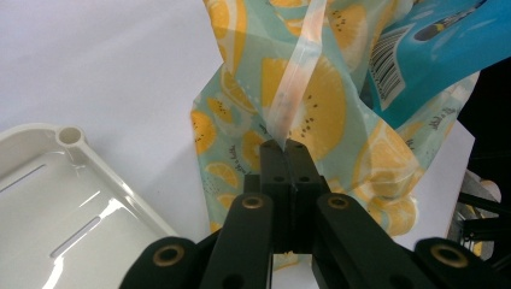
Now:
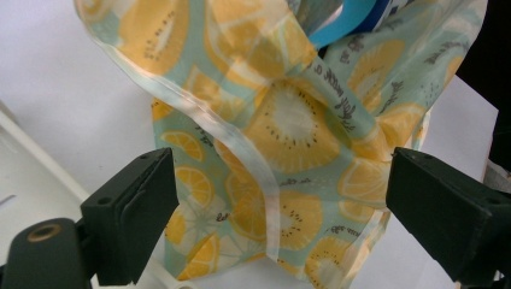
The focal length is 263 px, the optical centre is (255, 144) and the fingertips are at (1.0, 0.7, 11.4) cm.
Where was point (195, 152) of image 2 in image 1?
[232, 179]
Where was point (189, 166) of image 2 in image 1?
[229, 192]
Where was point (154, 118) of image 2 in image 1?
[198, 153]
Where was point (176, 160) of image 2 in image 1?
[219, 189]
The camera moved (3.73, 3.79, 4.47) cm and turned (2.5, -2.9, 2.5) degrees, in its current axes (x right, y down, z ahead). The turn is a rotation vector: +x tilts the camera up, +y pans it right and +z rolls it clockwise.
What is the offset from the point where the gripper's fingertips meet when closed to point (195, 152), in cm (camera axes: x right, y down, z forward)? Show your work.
Match in image 1: (232, 179)
Lens distortion: small
Without the rotation = (232, 179) rotated by (-2.5, 2.9, -2.5) degrees = (247, 191)
Parallax in x = 247 - 195 = 52 px
Pixels from centre = 247 - 255 = -8 px
Depth = (focal length * move right - pixels from centre * move ahead) / parallax = (263 * 3.73 - (-8) * 4.47) / 52 = (980.99 - (-35.76)) / 52 = 1016.75 / 52 = 19.6 cm
Right of the camera = (x - centre x) * depth / focal length = (195 - 255) * 19.6 / 263 = -4.5 cm
Down from the camera = (y - centre y) * depth / focal length = (152 - 144) * 19.6 / 263 = 0.6 cm
From the fingertips = (right, down, depth) - fingertips = (-4.5, 0.6, 19.6) - (1.0, 0.7, 11.4) = (-5.5, -0.1, 8.2) cm
Is that point where the fingertips would close? no
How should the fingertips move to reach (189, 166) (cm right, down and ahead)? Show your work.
Match in image 1: (229, 192)
Lens distortion: small
Without the rotation = (229, 192) rotated by (-2.5, 2.9, -2.5) degrees = (245, 205)
Parallax in x = 245 - 189 = 56 px
Pixels from centre = 245 - 255 = -10 px
Depth = (focal length * move right - pixels from centre * move ahead) / parallax = (263 * 3.73 - (-10) * 4.47) / 56 = (980.99 - (-44.7)) / 56 = 1025.69 / 56 = 18.3 cm
Right of the camera = (x - centre x) * depth / focal length = (189 - 255) * 18.3 / 263 = -4.6 cm
Down from the camera = (y - centre y) * depth / focal length = (166 - 144) * 18.3 / 263 = 1.5 cm
From the fingertips = (right, down, depth) - fingertips = (-4.6, 1.5, 18.3) - (1.0, 0.7, 11.4) = (-5.6, 0.8, 6.9) cm
Is that point where the fingertips would close? no
